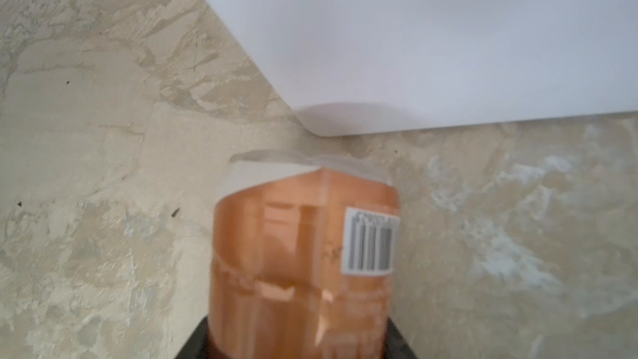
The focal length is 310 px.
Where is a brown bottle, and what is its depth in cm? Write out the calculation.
Location: (306, 220)
Edge pixels: (210, 296), (388, 306)
Size in the image = √((388 - 210)² + (306 - 296)²) = 178 px
True size ≈ 4.3 cm
Distance = focal length · true size / size in the image = 310 · 4.3 / 178 = 7.5 cm
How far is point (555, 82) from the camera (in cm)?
9.2
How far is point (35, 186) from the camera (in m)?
0.194
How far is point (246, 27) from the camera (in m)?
0.076
